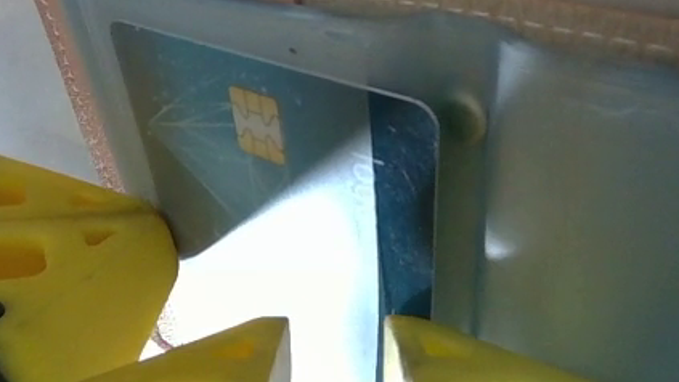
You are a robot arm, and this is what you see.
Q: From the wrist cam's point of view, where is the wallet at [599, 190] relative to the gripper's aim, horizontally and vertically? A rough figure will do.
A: 27 millimetres to the right, 36 millimetres up
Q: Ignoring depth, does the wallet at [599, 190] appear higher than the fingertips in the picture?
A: yes
